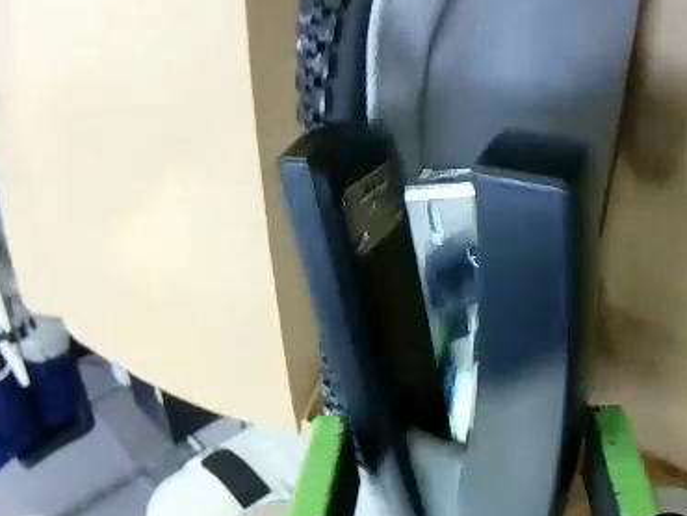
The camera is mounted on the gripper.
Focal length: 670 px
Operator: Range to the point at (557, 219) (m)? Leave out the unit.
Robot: 0.100
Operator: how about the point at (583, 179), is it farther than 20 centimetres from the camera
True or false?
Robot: false
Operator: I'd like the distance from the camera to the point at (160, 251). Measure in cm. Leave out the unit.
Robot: 26.9
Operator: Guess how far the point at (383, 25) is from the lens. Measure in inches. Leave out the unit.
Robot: 5.6
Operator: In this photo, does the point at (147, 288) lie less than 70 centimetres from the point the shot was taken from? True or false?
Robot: true
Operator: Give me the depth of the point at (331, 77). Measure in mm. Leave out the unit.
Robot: 152
